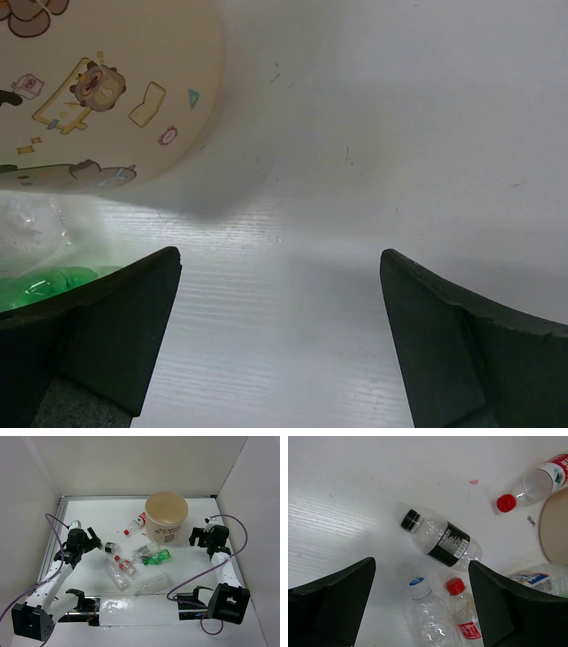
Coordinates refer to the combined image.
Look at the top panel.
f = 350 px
Along the line the hand is pointing, how far ahead of the fingertips does the bin at (x=107, y=89) lie? I need it in centimetres. A rough figure will do. Say it as you would aloud. six centimetres
Looking at this frame, should the TCP go left to align with the bin at (x=107, y=89)? Return a boolean. true
